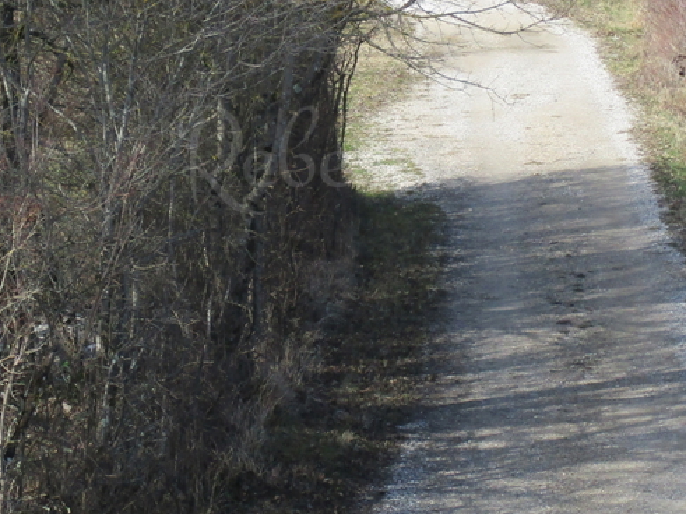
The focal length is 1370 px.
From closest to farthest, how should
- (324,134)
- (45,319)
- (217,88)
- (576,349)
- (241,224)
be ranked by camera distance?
1. (45,319)
2. (217,88)
3. (241,224)
4. (576,349)
5. (324,134)

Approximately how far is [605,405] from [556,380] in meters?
0.61

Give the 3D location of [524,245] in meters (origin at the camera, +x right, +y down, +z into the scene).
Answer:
(1.93, -0.13, 14.64)

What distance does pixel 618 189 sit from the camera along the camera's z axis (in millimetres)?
16378

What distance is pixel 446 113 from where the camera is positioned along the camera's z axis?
21.1m

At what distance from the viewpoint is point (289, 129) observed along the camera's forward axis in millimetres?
11214

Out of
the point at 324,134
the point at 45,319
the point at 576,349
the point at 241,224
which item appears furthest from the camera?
the point at 324,134

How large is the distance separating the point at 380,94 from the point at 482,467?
13.3 m

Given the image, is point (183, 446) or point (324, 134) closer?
point (183, 446)

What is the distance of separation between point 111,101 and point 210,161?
1720mm

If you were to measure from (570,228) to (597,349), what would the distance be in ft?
11.8

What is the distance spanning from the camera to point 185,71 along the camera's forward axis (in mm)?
8093

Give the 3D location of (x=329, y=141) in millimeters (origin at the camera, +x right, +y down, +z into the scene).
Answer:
(-145, -1193, 14106)

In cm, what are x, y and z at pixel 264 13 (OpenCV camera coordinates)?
(-51, -160, 889)

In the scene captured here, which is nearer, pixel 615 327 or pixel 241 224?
pixel 241 224

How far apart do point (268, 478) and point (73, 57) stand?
3108 mm

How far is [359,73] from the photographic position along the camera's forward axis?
23776 millimetres

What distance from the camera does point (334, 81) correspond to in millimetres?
13830

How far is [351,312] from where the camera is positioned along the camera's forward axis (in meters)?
12.8

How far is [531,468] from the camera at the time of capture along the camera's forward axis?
9.62 meters

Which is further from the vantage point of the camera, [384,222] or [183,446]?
[384,222]

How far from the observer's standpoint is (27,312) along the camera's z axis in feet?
21.1

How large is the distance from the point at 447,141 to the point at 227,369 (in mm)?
10379
